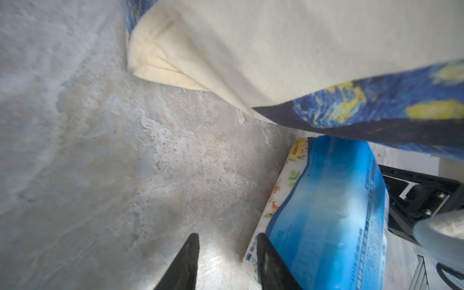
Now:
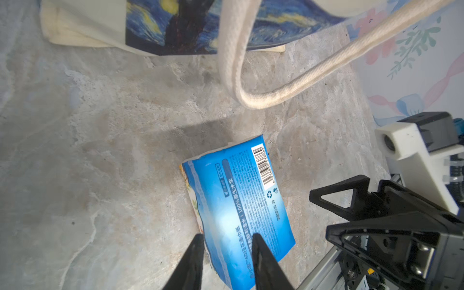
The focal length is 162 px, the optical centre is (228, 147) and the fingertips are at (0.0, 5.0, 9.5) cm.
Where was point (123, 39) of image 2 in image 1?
[260, 105]
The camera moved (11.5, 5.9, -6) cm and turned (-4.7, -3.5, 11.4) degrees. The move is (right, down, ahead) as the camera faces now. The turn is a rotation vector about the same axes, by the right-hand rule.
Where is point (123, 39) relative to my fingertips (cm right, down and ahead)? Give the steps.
Match in image 1: (260, 105)
Lens distortion: small
With the camera's turn undone = (260, 105) rotated by (4.7, 3.5, -11.4) degrees = (261, 83)
Parallax in x = 261 - 123 = 138 px
Pixels from centre = 261 - 228 = 33 px
Depth = (focal length · move right - pixels from centre · move ahead) / parallax = (162 · 11.5 - 33 · (-6)) / 138 = (1863 - (-198)) / 138 = 2061 / 138 = 14.9 cm
Right of the camera ≈ -9.6 cm
Down from the camera ≈ -9.3 cm
Offset = (right, down, depth) - fingertips = (-9.6, -9.3, 14.9) - (0.0, 5.0, 9.5) = (-9.6, -14.3, 5.4) cm
Between the fingers? no
